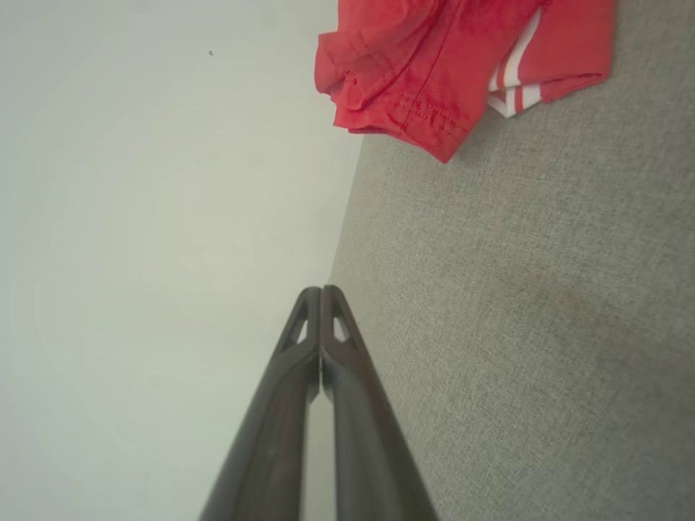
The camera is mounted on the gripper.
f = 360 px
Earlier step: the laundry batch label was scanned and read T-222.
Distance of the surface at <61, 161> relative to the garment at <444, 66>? 20.1 inches
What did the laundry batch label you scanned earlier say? It read T-222.
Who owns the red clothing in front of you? I can't tell from the image who owns it.
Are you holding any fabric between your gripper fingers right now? No, nothing is held.
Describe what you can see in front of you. Some crumpled red fabric, part of it with white stripes, lies near the top of the view on a grey, fabric-like surface. A plain pale area fills the left side. My gripper's two grey fingers reach up from the bottom, with their tips together.
